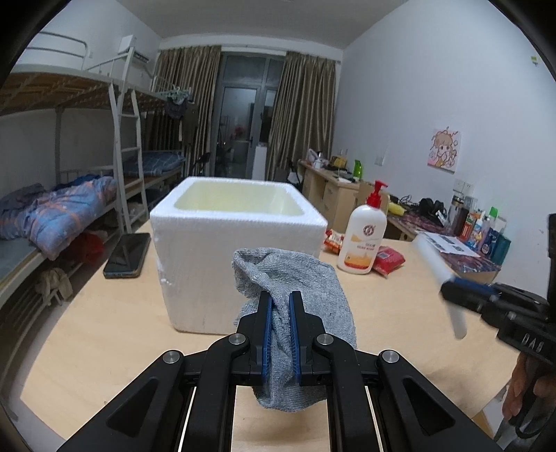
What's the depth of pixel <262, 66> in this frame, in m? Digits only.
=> 2.84
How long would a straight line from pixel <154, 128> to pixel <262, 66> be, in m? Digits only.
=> 2.22
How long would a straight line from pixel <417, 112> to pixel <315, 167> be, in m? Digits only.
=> 1.48
